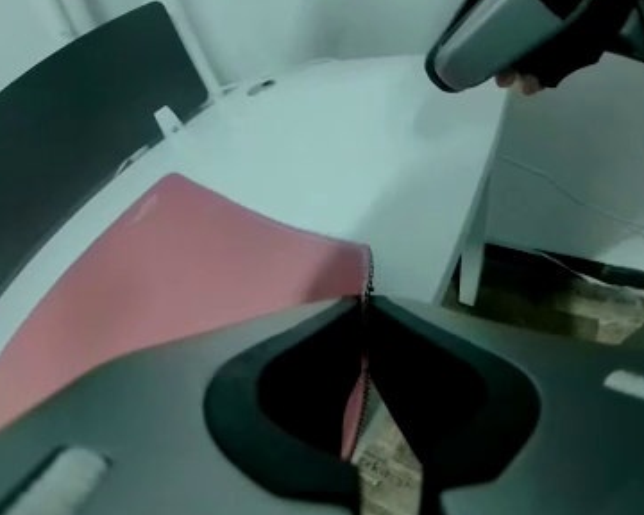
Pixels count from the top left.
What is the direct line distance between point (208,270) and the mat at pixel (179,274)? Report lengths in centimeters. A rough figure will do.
3

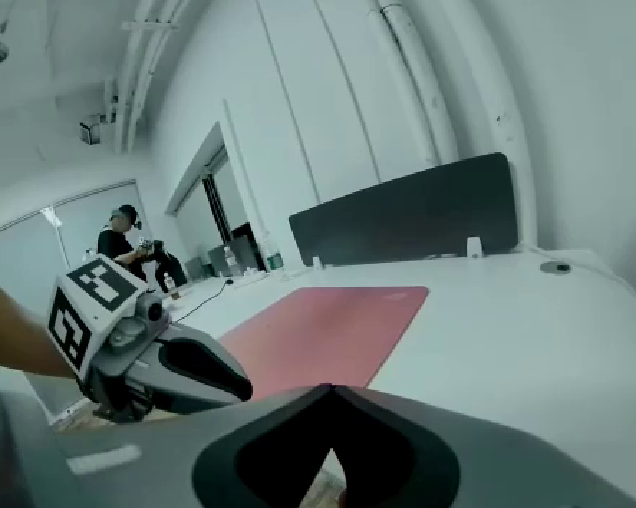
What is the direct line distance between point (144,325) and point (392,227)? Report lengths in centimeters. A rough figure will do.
63

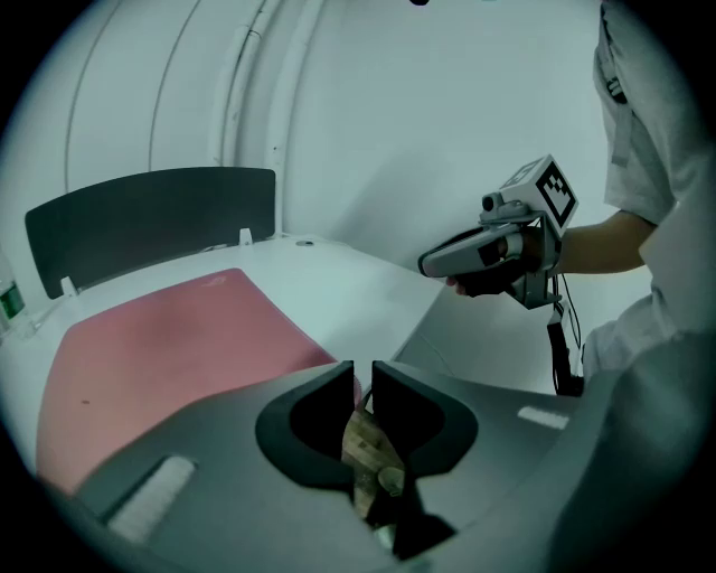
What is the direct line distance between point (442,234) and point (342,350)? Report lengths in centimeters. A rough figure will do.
47

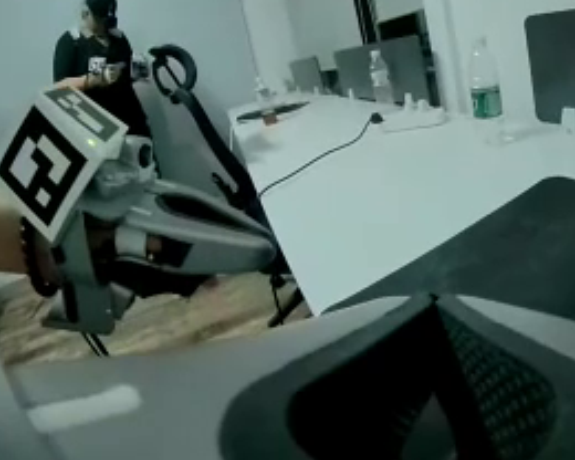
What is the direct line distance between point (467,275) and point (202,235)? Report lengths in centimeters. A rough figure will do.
25

